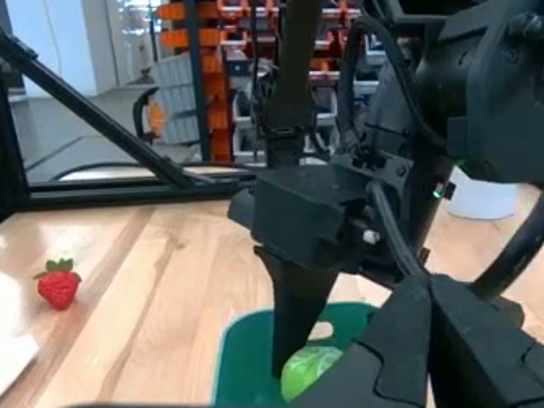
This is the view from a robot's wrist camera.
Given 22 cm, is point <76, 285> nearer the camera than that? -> No
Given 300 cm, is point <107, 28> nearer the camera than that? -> No
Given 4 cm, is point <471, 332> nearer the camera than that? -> No
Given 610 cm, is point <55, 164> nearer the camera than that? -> Yes
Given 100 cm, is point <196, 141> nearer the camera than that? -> No
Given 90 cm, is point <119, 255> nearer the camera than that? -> Yes
